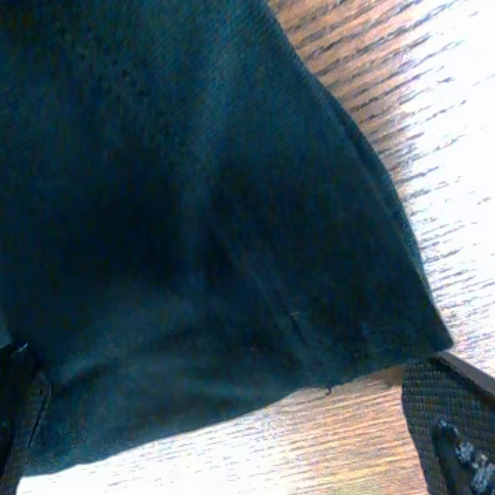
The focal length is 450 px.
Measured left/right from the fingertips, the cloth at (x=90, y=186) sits 0.022 m to the left.
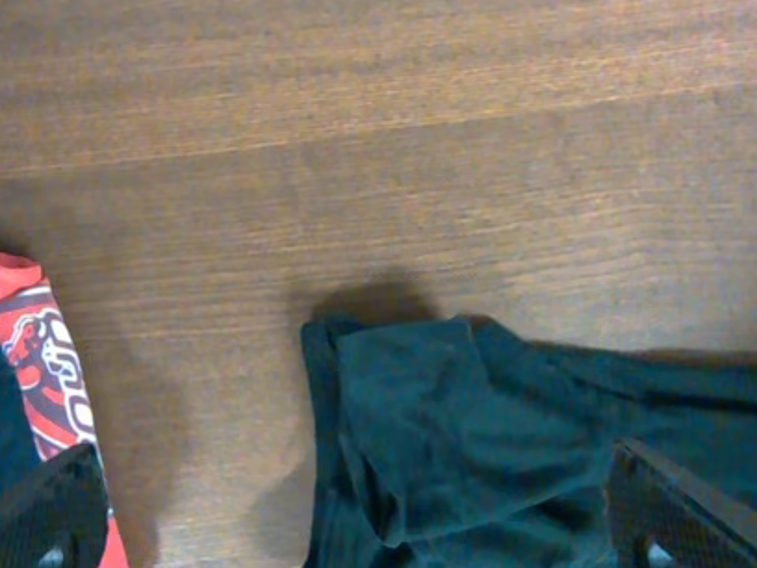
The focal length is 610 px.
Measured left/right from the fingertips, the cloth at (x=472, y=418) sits 0.059 m to the right.
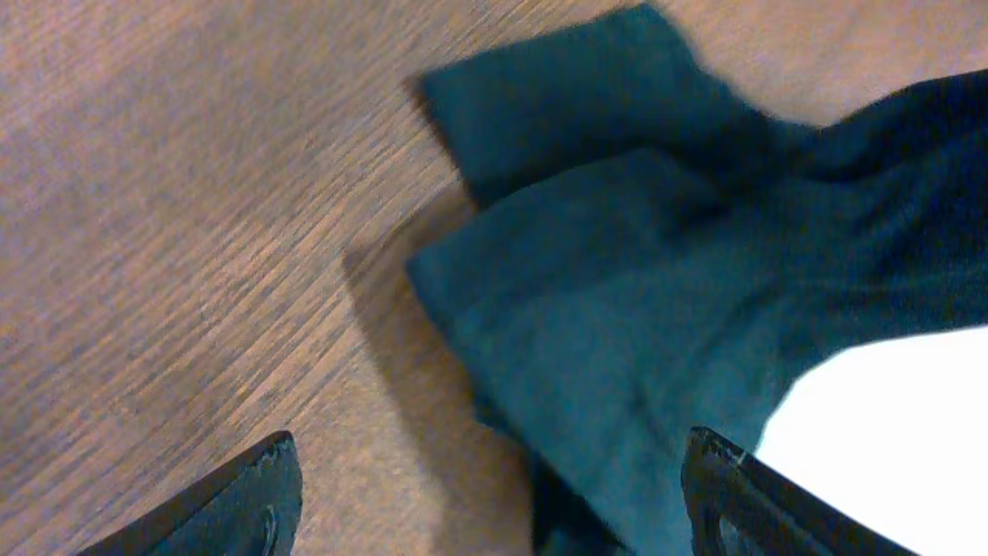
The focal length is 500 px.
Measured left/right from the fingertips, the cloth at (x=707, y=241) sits 0.084 m to the right.
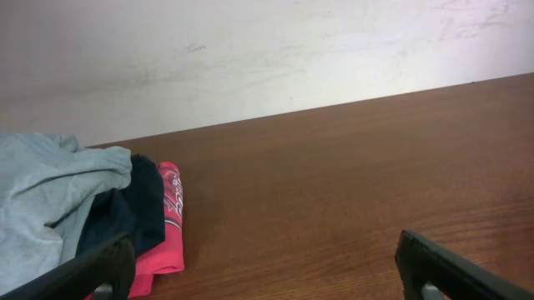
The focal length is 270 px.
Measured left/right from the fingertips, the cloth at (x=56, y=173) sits 0.201 m to the left.
